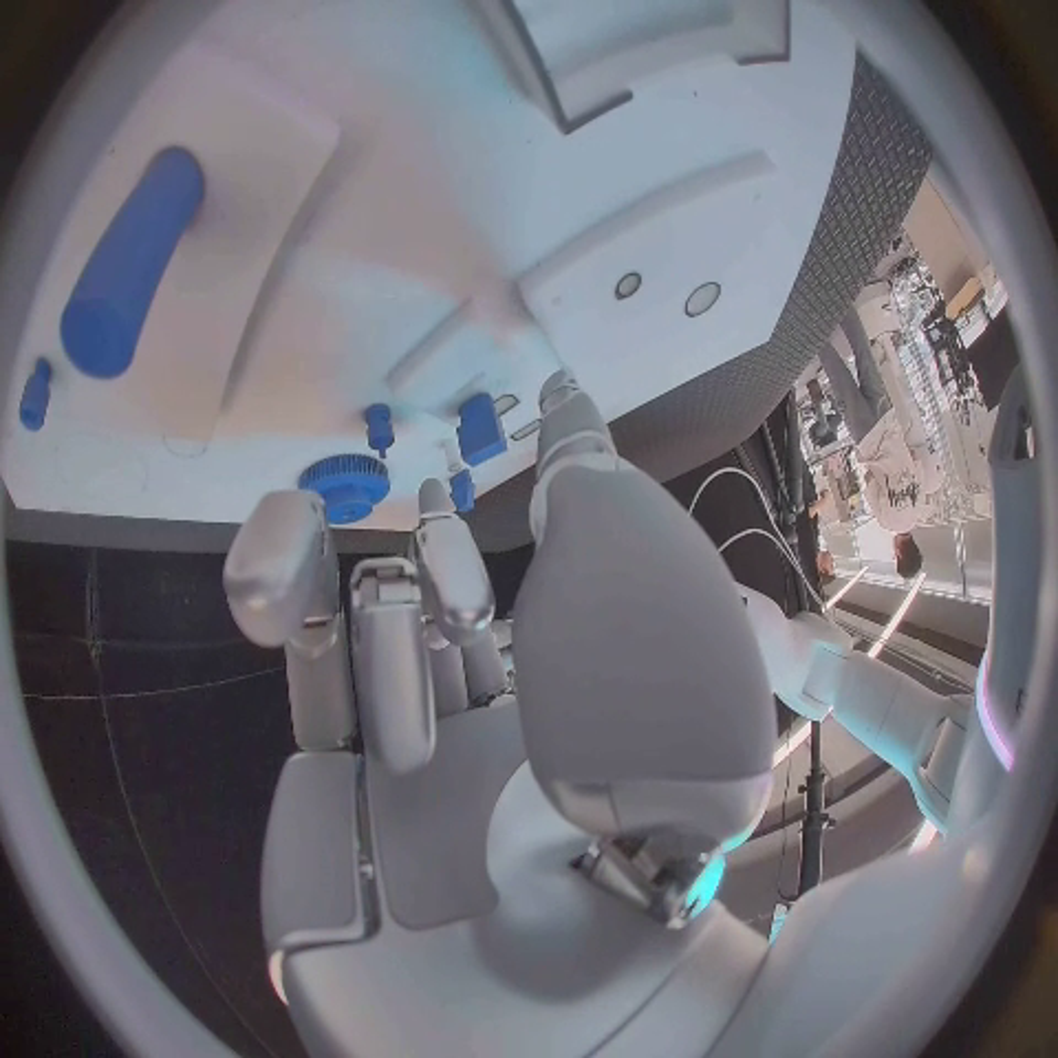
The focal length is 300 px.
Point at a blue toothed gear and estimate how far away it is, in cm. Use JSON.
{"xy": [351, 486], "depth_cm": 17.1}
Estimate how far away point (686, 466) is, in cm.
51.3
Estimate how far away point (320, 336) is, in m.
0.090
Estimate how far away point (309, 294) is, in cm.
7.4
